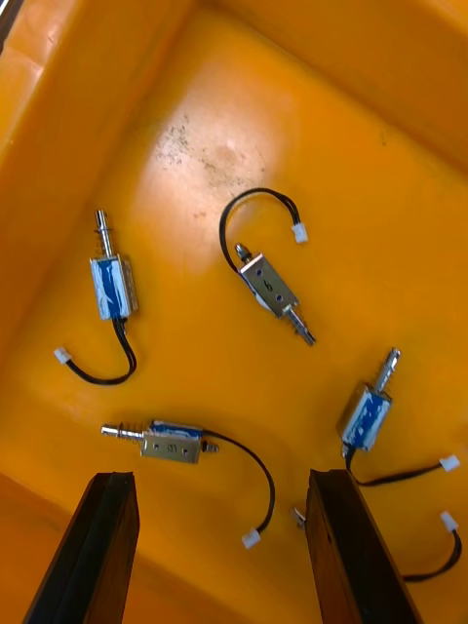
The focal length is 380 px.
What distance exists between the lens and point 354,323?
0.640ft

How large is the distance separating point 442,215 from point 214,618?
0.251 meters

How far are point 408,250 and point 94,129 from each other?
0.157 m

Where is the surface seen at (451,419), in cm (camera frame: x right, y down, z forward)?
(12.0, 6.2, 20.0)

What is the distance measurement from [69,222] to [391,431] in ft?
0.651

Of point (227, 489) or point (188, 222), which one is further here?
point (227, 489)

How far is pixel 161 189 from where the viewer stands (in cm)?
19.0

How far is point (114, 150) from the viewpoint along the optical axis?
0.188 meters

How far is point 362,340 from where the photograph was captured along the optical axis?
0.196m

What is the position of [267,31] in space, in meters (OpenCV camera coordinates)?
(0.020, -0.125, 0.174)

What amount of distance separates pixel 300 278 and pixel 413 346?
6.8 cm

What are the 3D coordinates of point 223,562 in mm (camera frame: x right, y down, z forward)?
(-1, 150, 219)

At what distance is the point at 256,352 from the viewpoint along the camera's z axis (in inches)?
7.86

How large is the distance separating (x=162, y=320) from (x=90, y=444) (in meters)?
0.082

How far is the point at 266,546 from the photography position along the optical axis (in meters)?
0.216

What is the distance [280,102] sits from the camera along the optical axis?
18.2cm

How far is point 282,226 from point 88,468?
0.557ft

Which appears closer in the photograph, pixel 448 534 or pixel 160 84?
pixel 160 84

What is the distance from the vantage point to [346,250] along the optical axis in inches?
7.49

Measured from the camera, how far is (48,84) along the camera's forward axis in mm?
127

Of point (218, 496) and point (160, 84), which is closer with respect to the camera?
point (160, 84)
